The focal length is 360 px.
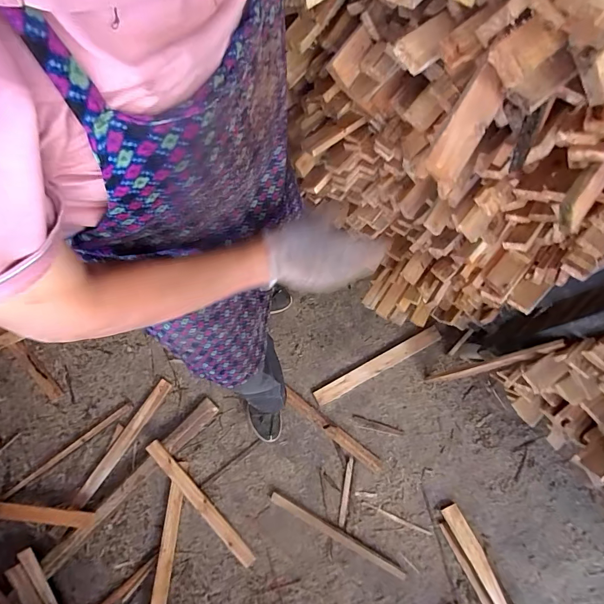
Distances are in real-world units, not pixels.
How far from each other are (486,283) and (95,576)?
141.8 cm

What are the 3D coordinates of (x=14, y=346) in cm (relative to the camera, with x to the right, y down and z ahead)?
(-104.4, 16.3, 130.6)

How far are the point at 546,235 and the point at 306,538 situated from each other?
1088 millimetres

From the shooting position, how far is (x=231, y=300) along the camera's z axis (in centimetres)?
61.9

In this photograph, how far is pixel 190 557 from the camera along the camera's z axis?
1138 mm

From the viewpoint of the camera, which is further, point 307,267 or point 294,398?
point 294,398

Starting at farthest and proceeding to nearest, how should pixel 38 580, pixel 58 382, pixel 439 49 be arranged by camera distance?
pixel 58 382 > pixel 38 580 > pixel 439 49

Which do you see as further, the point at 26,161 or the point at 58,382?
the point at 58,382

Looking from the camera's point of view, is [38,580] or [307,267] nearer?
[307,267]

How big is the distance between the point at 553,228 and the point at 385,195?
0.31 meters

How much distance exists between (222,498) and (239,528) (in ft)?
0.34

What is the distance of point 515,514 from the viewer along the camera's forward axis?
1.14 meters

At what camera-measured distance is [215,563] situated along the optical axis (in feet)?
3.72

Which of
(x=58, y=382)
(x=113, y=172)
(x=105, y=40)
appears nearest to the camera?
(x=105, y=40)

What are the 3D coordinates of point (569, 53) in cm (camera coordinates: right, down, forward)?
(30.3, -28.2, 40.7)

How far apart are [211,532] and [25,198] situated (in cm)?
126.0

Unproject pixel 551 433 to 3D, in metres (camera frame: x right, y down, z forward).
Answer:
(0.687, 0.362, 0.989)

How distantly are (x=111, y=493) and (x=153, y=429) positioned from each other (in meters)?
0.22

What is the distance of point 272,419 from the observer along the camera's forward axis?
3.829ft

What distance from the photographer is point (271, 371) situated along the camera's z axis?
82.5 cm

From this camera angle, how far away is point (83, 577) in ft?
3.66

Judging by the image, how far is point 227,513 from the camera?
1153 mm

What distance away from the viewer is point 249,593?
1.10m
